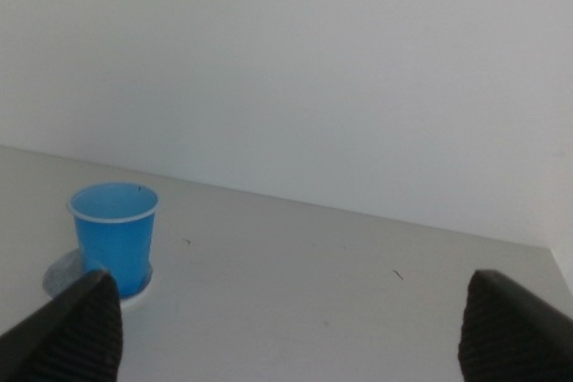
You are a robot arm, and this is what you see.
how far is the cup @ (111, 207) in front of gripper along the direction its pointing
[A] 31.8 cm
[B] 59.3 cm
[A] 31.8 cm

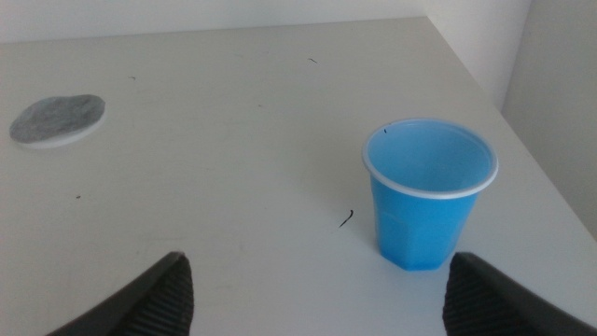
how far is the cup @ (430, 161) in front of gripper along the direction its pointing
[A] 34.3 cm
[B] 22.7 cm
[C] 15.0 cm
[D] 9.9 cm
[C] 15.0 cm

